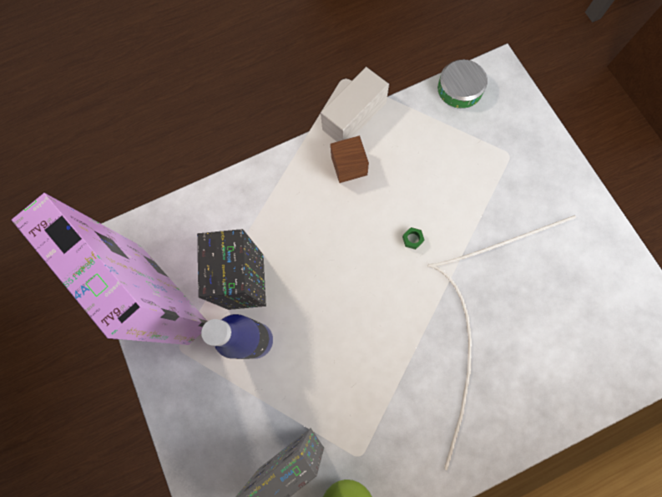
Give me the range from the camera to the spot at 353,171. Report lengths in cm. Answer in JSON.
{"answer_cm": 76.0}

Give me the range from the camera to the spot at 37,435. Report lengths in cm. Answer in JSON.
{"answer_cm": 158.0}

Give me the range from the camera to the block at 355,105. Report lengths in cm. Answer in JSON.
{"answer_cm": 76.0}

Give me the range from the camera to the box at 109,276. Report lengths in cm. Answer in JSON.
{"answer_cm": 50.0}

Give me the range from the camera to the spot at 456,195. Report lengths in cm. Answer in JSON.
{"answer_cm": 77.9}

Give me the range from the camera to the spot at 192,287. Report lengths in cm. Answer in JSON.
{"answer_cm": 75.6}

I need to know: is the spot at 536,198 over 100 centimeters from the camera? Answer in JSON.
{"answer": false}

